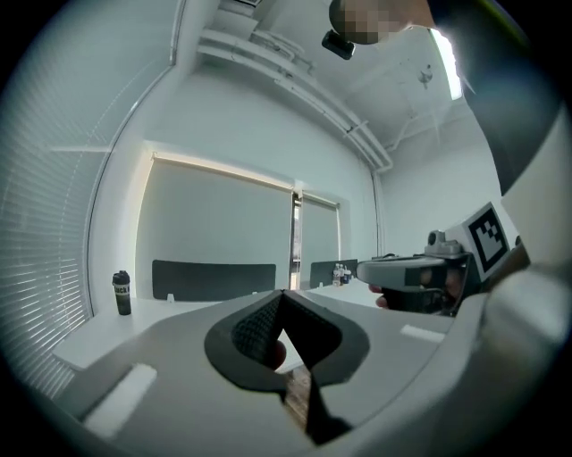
Q1. I need to know: is pixel (247, 224) over 7.7 ft from the camera? True or false?
A1. false

Q2. depth of pixel (335, 244)
A2. ~5.9 ft

Q3. Tell me the distance from the viewpoint to pixel (378, 226).
A3. ~8.0 ft

Q4. Report the point-to-point distance between pixel (213, 273) and pixel (247, 224).
A4. ~1.6 ft

Q5. Does the camera see pixel (307, 246) from a shorter distance than pixel (207, 185)? True or false?
A5. false

Q6. I want the one farther from the camera, pixel (213, 273) or pixel (264, 111).
A6. pixel (264, 111)

Q7. Taking depth into account, what's the distance between pixel (378, 226) and pixel (207, 185)?
A7. ~9.7 ft

